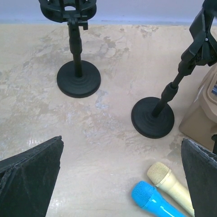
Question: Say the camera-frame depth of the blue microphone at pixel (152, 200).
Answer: I'd say 36.7 centimetres.

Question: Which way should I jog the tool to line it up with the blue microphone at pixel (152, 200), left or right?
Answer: Pretty sure it's right.

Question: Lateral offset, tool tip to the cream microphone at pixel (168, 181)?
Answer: Best guess: 8.1 centimetres right.

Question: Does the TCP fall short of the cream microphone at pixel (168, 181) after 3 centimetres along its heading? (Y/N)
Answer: Y

